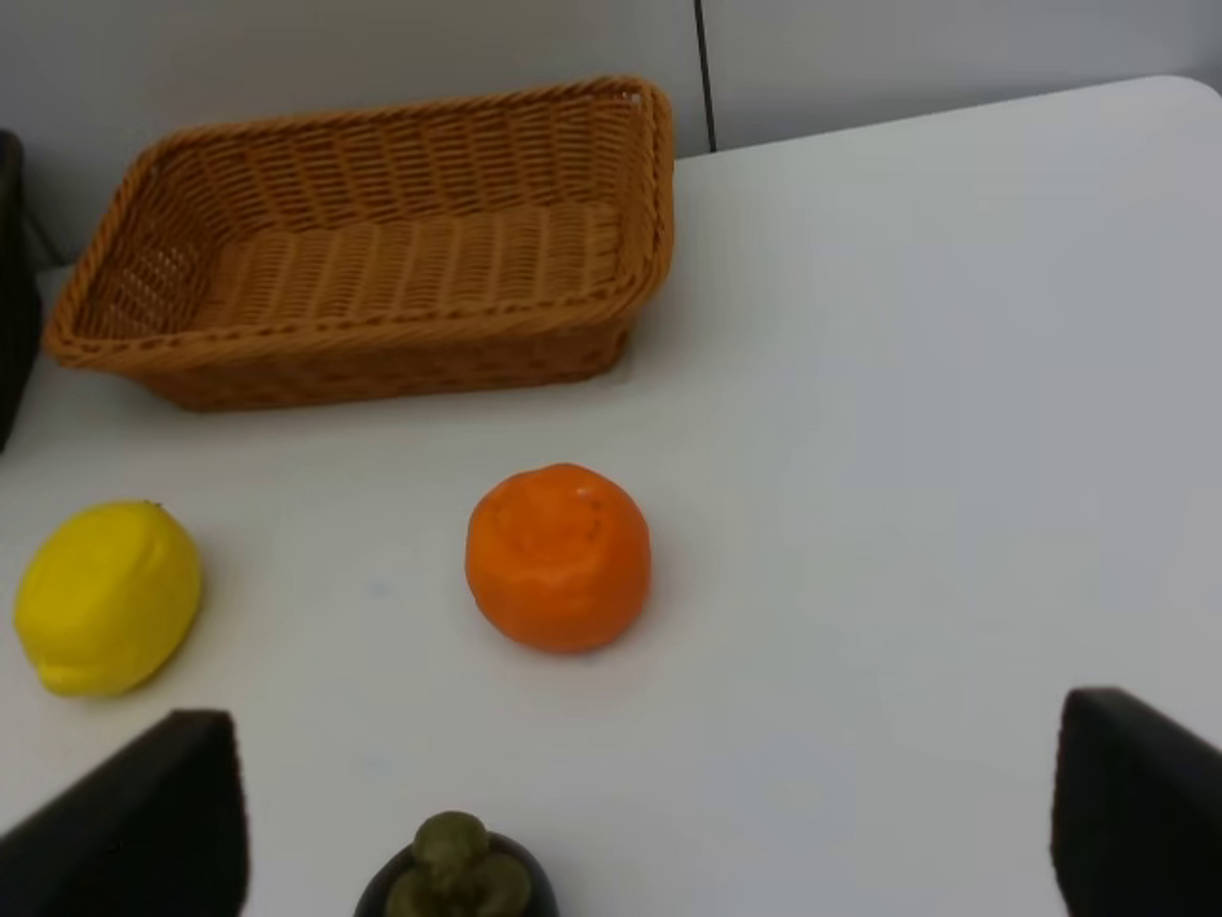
How wide should I open the fingers to get around the orange?
a. 70 millimetres b. 43 millimetres
a.

What's the depth of the orange in this frame?
a. 1683 millimetres b. 837 millimetres c. 416 millimetres
c.

